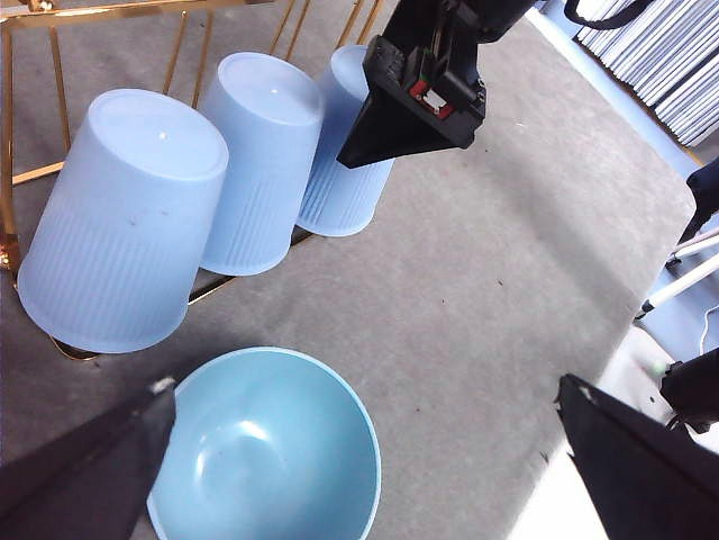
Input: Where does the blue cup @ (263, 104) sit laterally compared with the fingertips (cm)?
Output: 5 left
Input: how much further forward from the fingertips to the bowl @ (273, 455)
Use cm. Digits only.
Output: 14
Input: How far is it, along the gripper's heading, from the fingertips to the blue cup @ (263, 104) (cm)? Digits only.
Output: 16
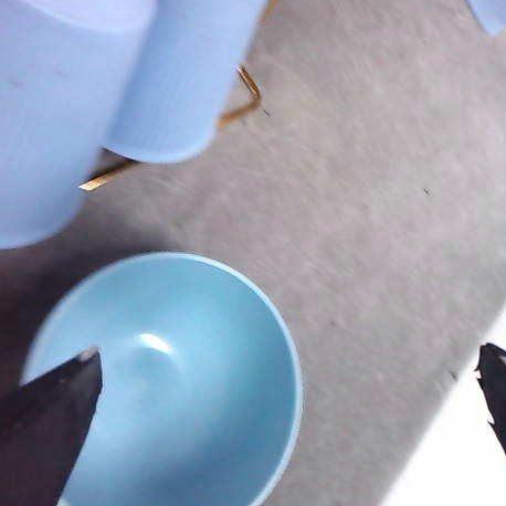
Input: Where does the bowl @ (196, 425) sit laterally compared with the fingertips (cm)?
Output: 5 left
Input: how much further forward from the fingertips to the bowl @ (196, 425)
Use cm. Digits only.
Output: 10
